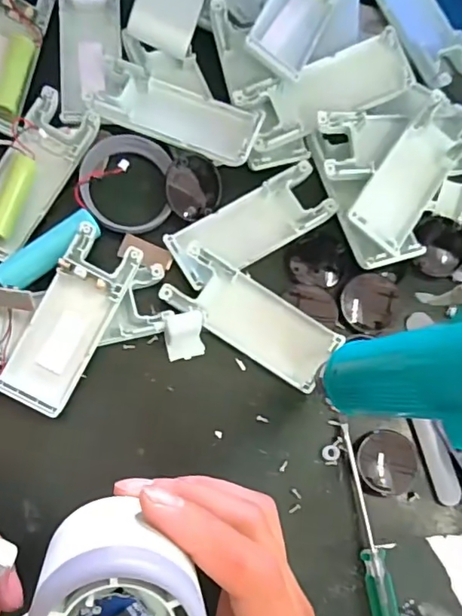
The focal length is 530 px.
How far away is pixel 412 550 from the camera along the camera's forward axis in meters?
0.296

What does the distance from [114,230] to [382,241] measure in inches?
6.28

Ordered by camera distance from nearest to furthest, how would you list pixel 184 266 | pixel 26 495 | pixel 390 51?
pixel 26 495 < pixel 184 266 < pixel 390 51

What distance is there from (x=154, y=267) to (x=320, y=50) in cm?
17.4

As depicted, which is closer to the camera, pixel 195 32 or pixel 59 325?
pixel 59 325

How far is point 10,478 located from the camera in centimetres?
28.0

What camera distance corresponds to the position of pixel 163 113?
0.344 m

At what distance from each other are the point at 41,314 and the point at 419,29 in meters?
0.310

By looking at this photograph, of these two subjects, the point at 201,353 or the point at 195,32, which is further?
the point at 195,32

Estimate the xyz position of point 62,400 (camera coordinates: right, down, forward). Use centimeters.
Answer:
(-9.6, 5.3, 28.9)

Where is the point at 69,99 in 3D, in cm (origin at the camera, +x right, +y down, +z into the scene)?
(-10.2, -12.6, 34.8)

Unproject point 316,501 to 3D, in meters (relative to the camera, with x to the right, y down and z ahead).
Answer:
(0.049, 0.114, 0.299)

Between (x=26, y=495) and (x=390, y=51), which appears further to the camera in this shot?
(x=390, y=51)

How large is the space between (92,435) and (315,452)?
131 millimetres

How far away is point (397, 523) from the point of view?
0.977 ft

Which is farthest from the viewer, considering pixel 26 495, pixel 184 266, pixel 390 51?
pixel 390 51

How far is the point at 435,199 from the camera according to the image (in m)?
0.362

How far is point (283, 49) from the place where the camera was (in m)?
0.353

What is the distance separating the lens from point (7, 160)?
1.068 feet

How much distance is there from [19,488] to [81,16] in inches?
11.78

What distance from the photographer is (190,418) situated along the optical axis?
0.305 m

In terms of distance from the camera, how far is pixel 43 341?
29.4cm

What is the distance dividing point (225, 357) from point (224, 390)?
0.066 feet
